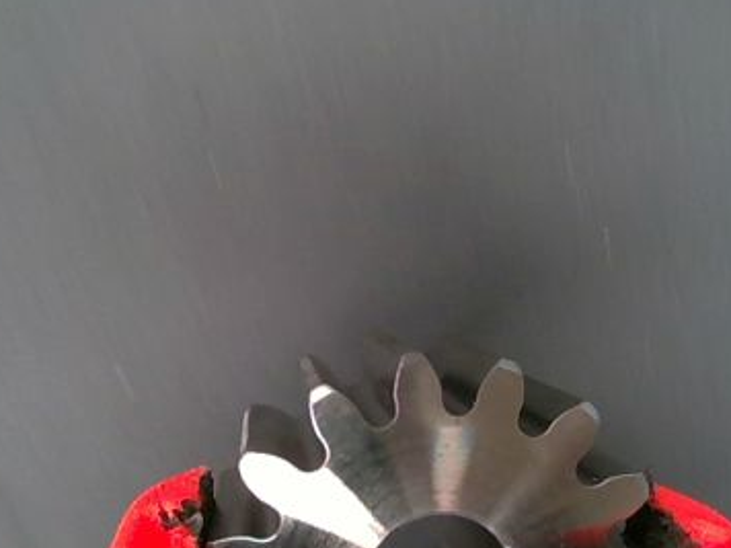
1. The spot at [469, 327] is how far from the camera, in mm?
153 mm
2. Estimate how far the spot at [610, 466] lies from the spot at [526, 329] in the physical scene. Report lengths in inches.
2.5 in
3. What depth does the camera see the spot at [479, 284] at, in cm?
15.2 cm
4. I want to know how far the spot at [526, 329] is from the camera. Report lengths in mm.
153 mm
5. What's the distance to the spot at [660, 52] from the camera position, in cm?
14.8 cm
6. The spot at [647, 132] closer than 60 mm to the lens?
no
